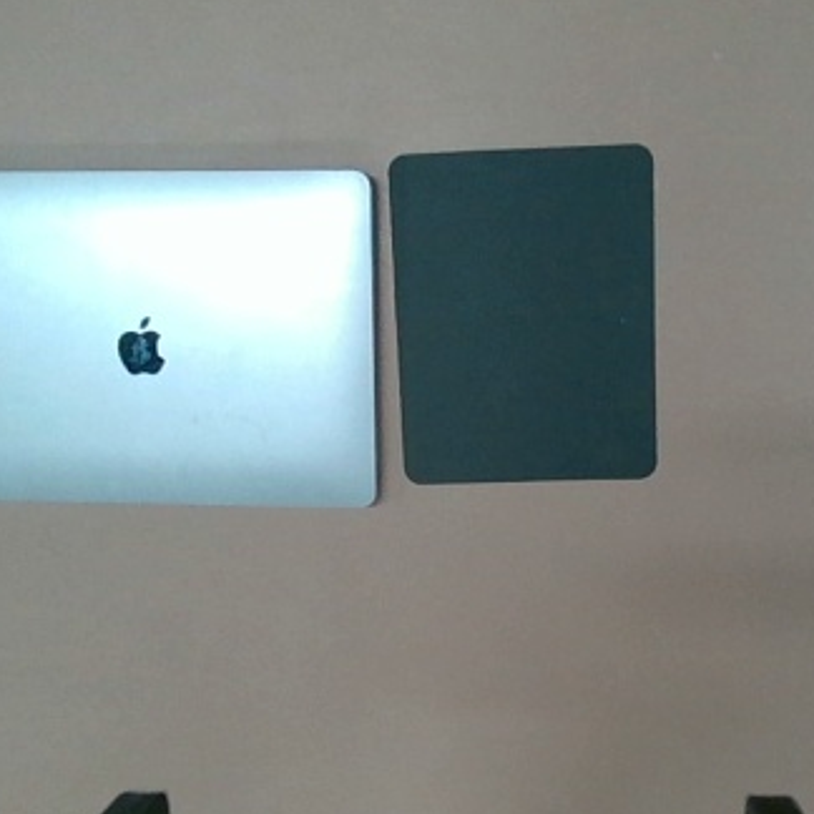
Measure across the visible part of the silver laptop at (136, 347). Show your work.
True size ≈ 20.9 cm
Edge pixels: (136, 174), (136, 501)
Apparent size = 501 − 174 = 327 px
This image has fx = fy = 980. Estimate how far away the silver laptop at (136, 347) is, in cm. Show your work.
Depth = focal length × true size ÷ apparent size = 980 × 20.9 ÷ 327 = 62.6 cm
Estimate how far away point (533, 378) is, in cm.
62.4
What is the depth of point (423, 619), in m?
0.657
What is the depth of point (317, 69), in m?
0.595
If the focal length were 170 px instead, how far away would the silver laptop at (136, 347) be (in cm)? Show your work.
Depth = focal length × true size ÷ apparent size = 170 × 20.9 ÷ 327 = 10.9 cm
